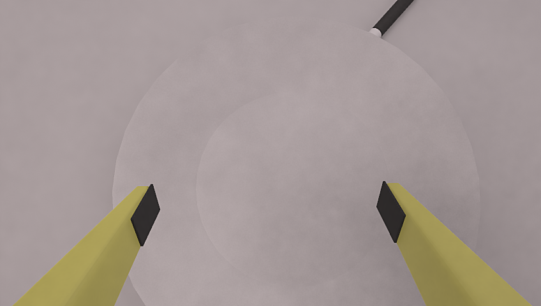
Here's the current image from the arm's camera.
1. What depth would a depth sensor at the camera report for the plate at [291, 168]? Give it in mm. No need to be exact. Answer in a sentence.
The depth of the plate at [291, 168] is 218 millimetres.
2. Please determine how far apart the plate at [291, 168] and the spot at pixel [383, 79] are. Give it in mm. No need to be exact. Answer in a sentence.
The plate at [291, 168] and the spot at pixel [383, 79] sit about 101 millimetres from each other.
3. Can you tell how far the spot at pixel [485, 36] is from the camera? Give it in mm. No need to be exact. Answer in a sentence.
Along the camera's viewing axis, the spot at pixel [485, 36] is 235 millimetres out.
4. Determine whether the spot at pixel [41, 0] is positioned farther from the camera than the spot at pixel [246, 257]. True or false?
True
